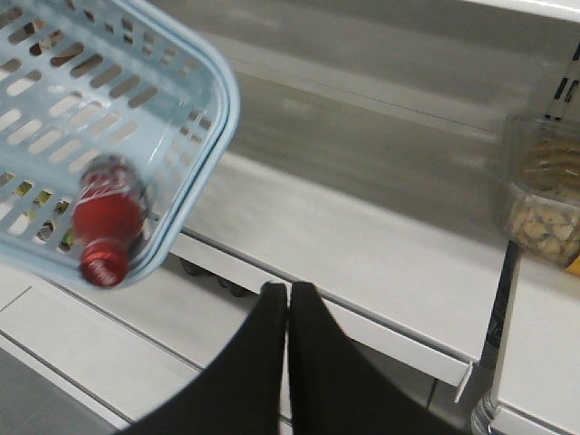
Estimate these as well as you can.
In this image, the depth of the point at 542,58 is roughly 0.534 meters.
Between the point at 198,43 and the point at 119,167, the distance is 0.138 meters.
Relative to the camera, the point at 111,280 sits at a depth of 0.291 meters.
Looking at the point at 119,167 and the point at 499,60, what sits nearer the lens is the point at 119,167.
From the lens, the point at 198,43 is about 0.315 meters away.
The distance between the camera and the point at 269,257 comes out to 0.456 meters.
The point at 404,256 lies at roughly 0.462 meters from the camera.
